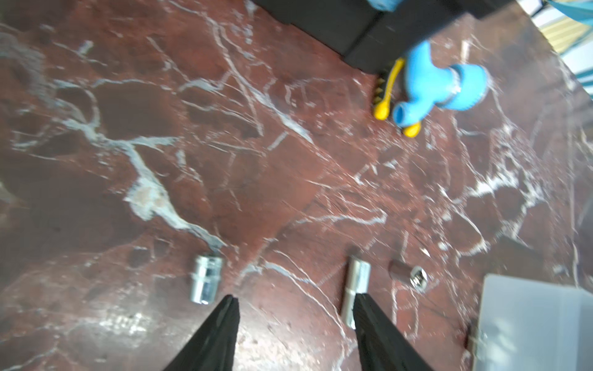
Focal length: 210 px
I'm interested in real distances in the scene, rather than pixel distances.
How far from the point at (367, 120) is the point at (157, 187)? -> 18.1 cm
How far from the point at (459, 314) is the point at (276, 61)? -> 30.6 cm
How far from the point at (267, 288) is the point at (301, 298)? -> 2.9 cm
Quick one: depth of the point at (276, 61)? -> 17.0 cm
Estimate the distance from the camera to the point at (267, 288). -> 15.4 cm
Quick one: depth of the point at (245, 119)? -> 15.7 cm
The point at (459, 314) closer than 17 cm to the lens? Answer yes or no. -> No
